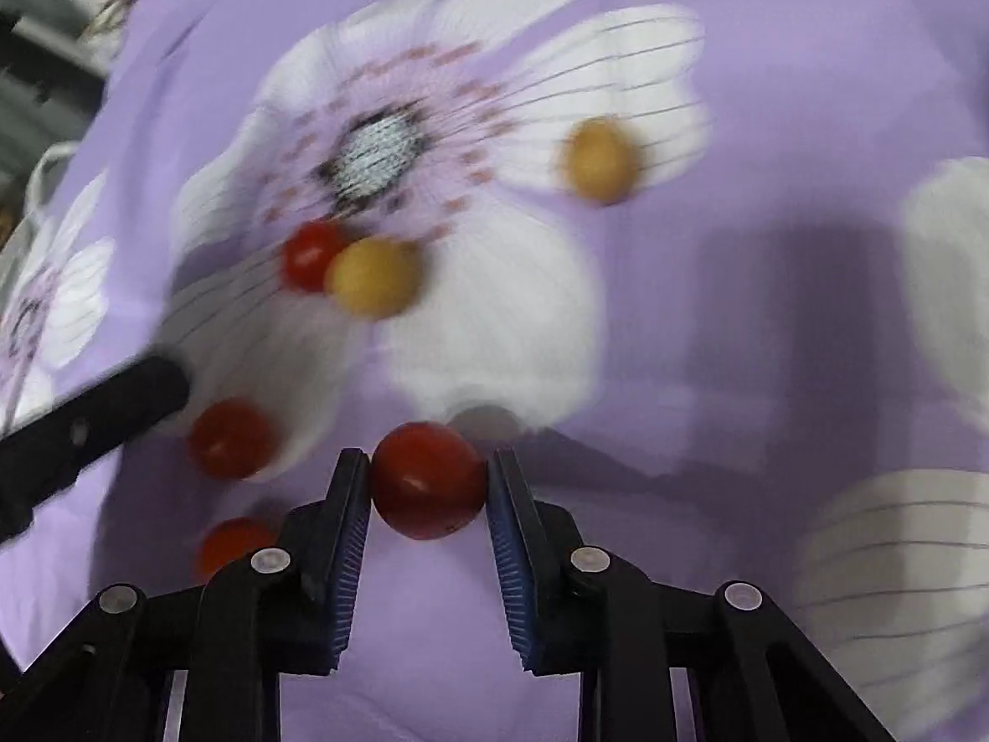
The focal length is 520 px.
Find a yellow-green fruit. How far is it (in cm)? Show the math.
Location: (372, 280)
Opposite edges: (329, 268), (420, 289)
Span in pixels = √((420 − 329)² + (289 − 268)²) = 93 px
Physical span ≈ 3.0 cm
Depth = focal length × physical span / span in pixels = 520 × 3.0 / 93 = 16.8 cm
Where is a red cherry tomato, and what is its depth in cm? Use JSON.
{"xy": [428, 480], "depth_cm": 11.1}
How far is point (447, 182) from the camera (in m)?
0.180
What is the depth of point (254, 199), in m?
0.201
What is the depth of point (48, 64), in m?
0.902
